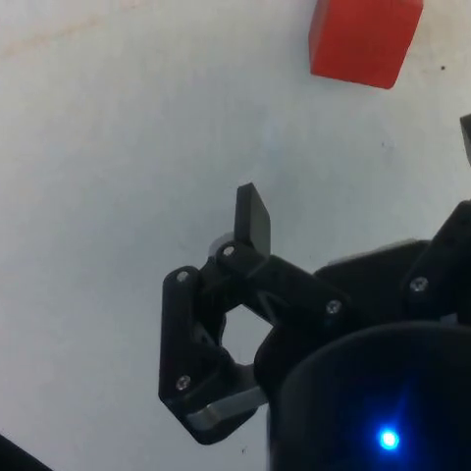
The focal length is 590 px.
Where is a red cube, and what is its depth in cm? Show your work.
Location: (360, 38)
Edge pixels: (311, 26), (409, 45)
Apparent size = sqrt((409 - 311)^2 + (45 - 26)^2) = 100 px
Actual size: about 5.7 cm
Depth = focal length * actual size / apparent size = 590 * 5.7 / 100 = 33.6 cm
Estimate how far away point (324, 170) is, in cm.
43.3
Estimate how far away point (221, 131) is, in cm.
41.1
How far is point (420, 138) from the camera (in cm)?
41.7
